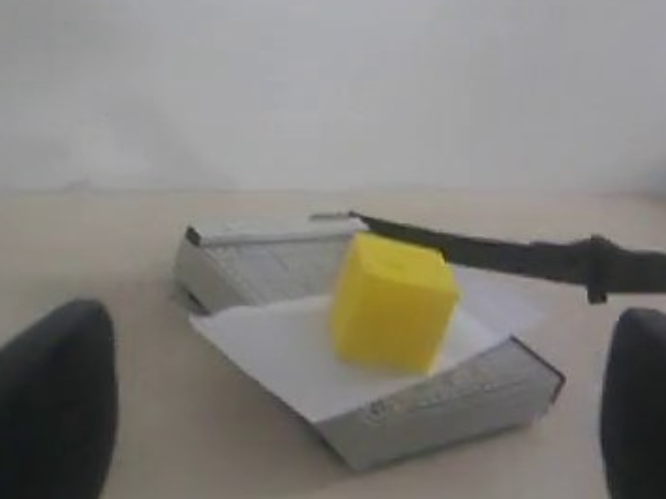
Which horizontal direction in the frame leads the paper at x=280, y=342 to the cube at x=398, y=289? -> right
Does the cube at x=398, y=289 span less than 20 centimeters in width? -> yes
